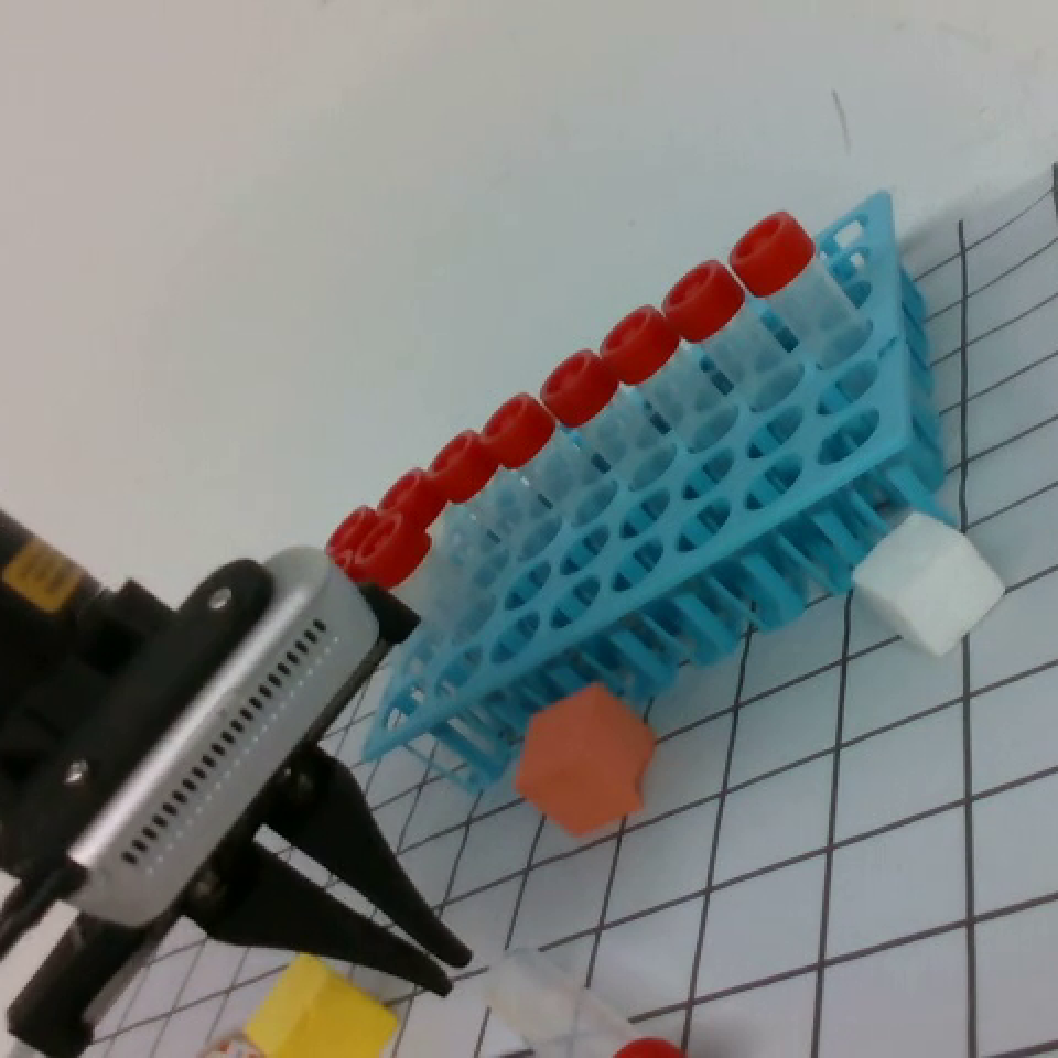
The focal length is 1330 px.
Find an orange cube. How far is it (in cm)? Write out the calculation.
Location: (585, 757)
Opposite edges: (532, 716), (641, 806)
Size in the image = sqrt((641 - 532)**2 + (806 - 716)**2) = 141 px
Actual size ~ 5.1 cm
Depth = focal length * actual size / size in the image = 1330 * 5.1 / 141 = 48.1 cm
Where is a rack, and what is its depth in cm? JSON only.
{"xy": [702, 532], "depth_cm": 46.9}
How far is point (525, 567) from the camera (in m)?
0.528
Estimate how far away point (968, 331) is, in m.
0.516
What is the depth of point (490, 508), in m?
0.536
